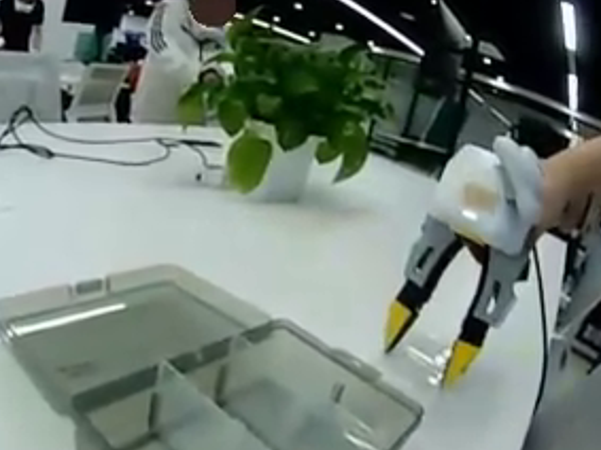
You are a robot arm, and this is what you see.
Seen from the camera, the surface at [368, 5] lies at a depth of 196 inches.
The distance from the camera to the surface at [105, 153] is 32 inches.
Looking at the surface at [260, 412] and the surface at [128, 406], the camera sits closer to the surface at [128, 406].
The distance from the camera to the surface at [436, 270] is 14 inches.
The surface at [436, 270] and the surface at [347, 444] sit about 7 inches from each other.
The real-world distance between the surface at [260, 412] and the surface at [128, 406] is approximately 4 inches.
